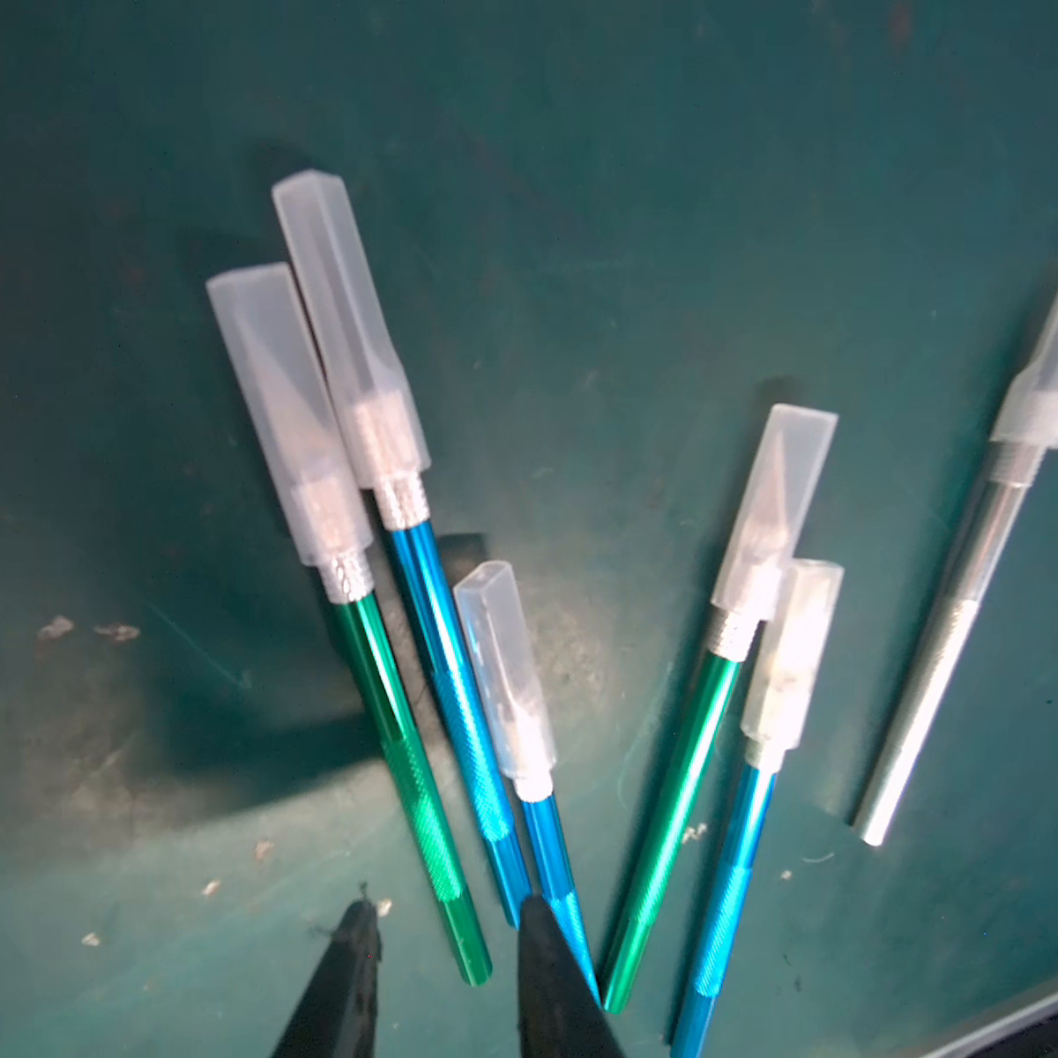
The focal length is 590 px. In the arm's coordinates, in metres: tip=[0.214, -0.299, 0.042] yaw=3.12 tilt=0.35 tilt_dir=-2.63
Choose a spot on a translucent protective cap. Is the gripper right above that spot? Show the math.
Translucent protective cap: at (254, 295)
Going straight down, the gripper lands at: (413, 804)
Gap right in the image ≈ -0.022 m
Gap up in the image ≈ 0.086 m
Image right, in the arm's axes = (cos(yaw), sin(yaw)) = (cos(3.12), sin(3.12)) = (-1.000, 0.022)
Image up, in the arm's axes = (-sin(yaw), cos(yaw)) = (-0.022, -1.000)
Move = gap right × image right + gap up × image up = -0.022 × (-1.000, 0.022) + 0.086 × (-0.022, -1.000) = (0.020, -0.086) m
Target = tip + move = (0.214, -0.299) + (0.020, -0.086) = (0.234, -0.385) m
Length of the move = √(0.020² + (-0.086)²) = 0.088 m
Lined up (within 0.02 m)? 0.088 ≥ 0.02, so no
